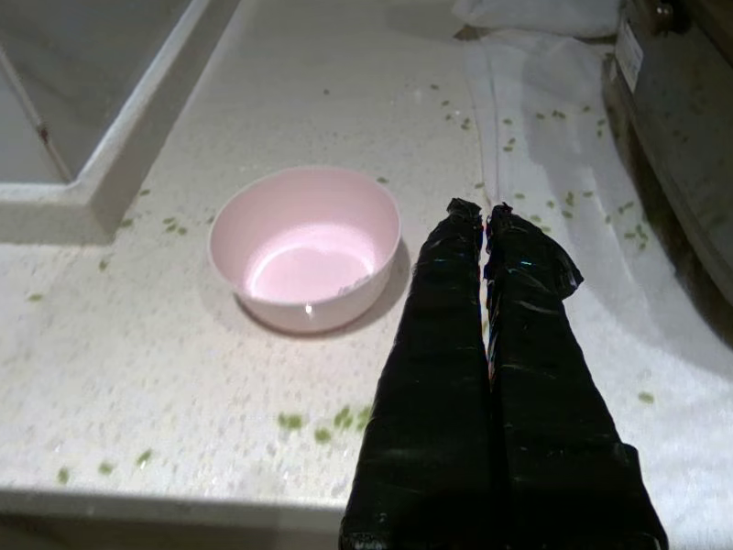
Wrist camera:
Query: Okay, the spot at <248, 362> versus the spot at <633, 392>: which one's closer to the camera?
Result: the spot at <633, 392>
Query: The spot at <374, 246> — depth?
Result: 40.8 cm
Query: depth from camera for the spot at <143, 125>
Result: 49.1 cm
